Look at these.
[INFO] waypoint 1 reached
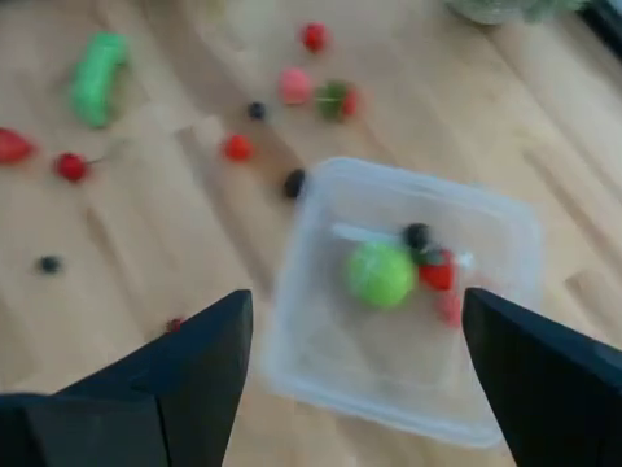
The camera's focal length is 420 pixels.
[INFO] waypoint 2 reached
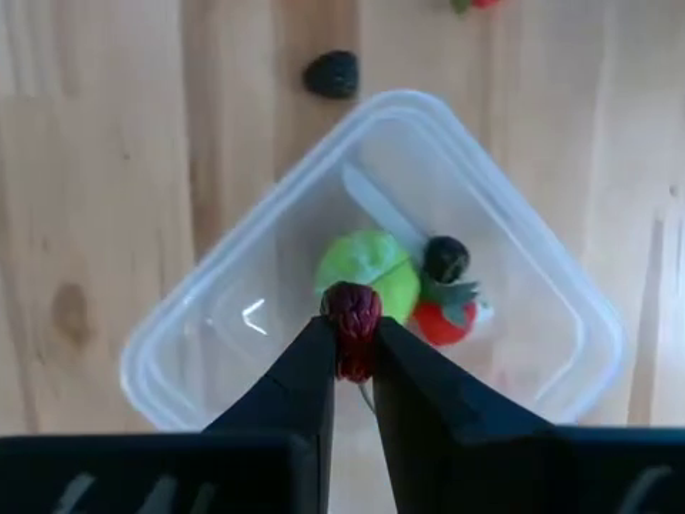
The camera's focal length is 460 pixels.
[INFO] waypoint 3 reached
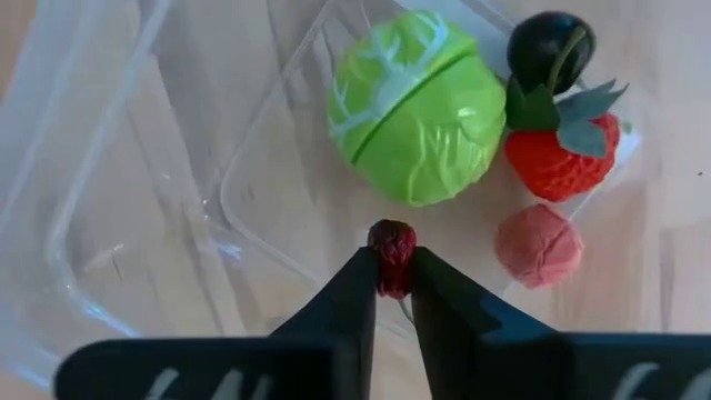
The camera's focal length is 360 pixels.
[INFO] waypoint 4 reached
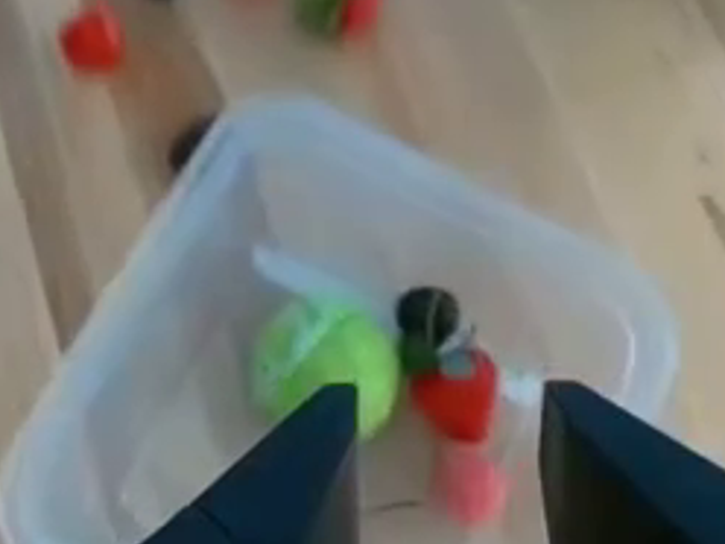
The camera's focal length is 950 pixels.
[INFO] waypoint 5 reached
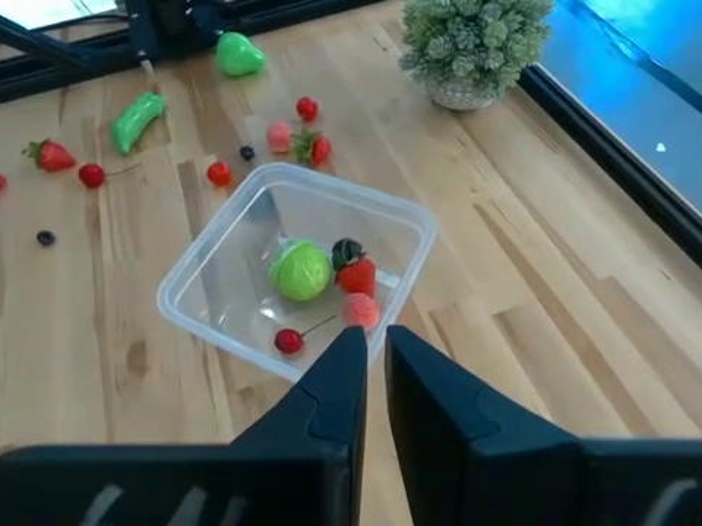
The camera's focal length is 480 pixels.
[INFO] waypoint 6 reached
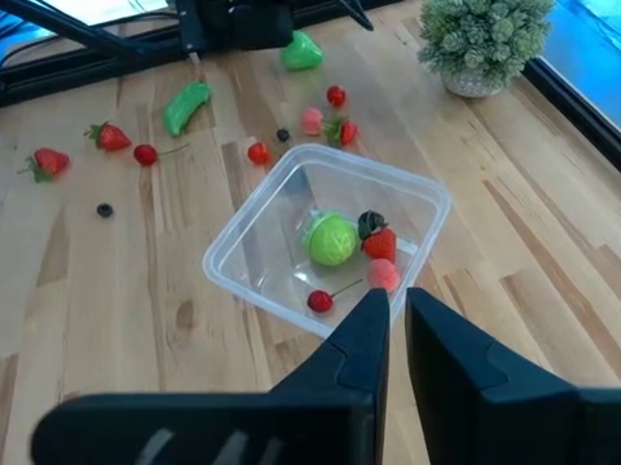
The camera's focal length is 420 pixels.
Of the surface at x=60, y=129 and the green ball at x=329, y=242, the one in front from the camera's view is the green ball at x=329, y=242.
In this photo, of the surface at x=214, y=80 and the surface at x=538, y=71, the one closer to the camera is the surface at x=538, y=71.
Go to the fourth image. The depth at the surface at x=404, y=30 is 41.7 cm.
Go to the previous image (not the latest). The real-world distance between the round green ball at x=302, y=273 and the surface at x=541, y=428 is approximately 33.0 cm.
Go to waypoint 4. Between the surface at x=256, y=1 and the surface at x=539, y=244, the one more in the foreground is the surface at x=539, y=244.
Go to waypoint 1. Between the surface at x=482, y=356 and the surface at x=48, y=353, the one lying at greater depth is the surface at x=48, y=353.
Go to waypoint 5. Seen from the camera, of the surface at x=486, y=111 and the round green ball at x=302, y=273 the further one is the surface at x=486, y=111.
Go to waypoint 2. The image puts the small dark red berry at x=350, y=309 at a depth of 10.4 cm.
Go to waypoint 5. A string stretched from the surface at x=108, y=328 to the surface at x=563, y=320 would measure 38.9 cm.
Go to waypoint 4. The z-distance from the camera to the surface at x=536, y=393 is 37.1 cm.
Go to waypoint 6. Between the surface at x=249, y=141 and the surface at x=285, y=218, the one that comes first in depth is the surface at x=285, y=218.
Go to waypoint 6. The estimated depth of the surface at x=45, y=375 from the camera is 40.4 cm.
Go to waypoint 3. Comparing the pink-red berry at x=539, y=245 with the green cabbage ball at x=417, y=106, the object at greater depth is the pink-red berry.
